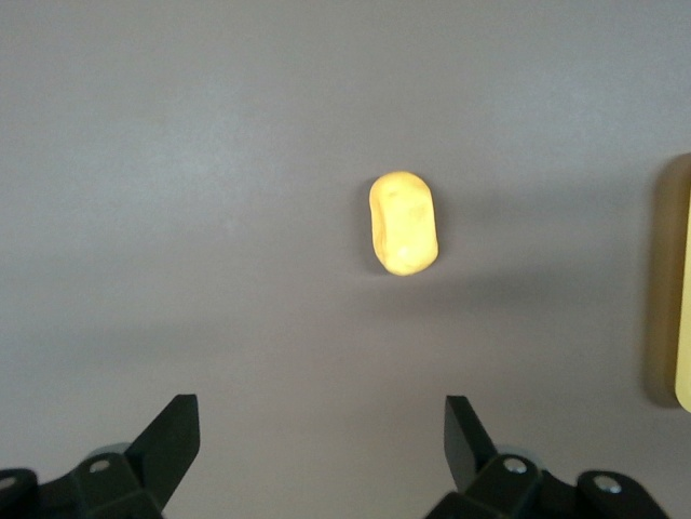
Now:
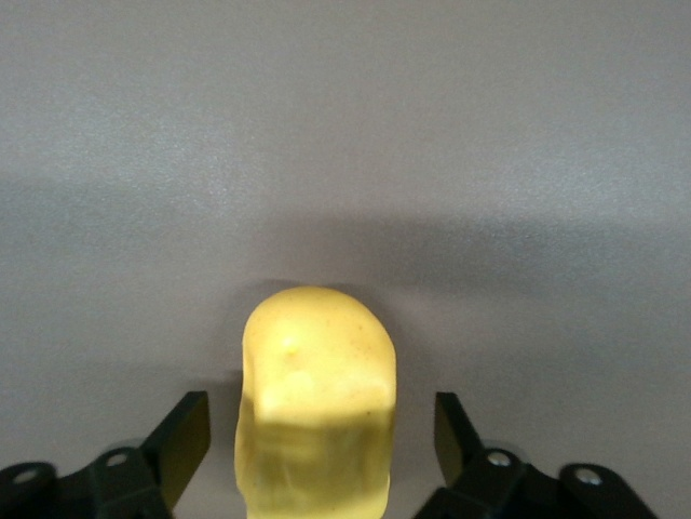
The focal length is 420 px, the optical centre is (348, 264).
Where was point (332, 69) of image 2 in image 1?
[386, 103]
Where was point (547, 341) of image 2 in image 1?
[502, 199]
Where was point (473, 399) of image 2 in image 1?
[474, 232]
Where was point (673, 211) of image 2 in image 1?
[547, 129]
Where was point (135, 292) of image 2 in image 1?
[322, 214]
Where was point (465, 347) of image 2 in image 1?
[466, 209]
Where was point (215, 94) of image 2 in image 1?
[340, 124]
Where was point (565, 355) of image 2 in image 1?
[511, 204]
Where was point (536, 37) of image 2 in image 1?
[470, 68]
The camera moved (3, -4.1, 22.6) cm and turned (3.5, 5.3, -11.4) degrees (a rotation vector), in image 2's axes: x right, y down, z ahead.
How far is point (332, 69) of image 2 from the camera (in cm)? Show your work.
In image 1: (386, 103)
Lens distortion: small
With the camera's turn undone = (386, 103) rotated by (-3.5, -5.3, 11.4) degrees = (375, 139)
Shift in y = 139 - 69 = 70 px
Pixels from centre = 139 - 264 = -125 px
Depth = (focal length * move down - pixels from centre * move ahead) / shift = (420 * (-4.1) - (-125) * 22.6) / 70 = (-1722 - (-2825)) / 70 = 1103 / 70 = 15.8 cm
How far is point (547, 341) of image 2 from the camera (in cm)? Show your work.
In image 1: (502, 199)
Lens distortion: small
With the camera's turn undone = (502, 199) rotated by (-3.5, -5.3, 11.4) degrees = (466, 253)
Shift in y = 253 - 341 = -88 px
Pixels from centre = 253 - 264 = -11 px
Depth = (focal length * move down - pixels from centre * move ahead) / shift = (420 * (-4.1) - (-11) * 22.6) / (-88) = (-1722 - (-248.6)) / (-88) = -1473.4 / (-88) = 16.7 cm
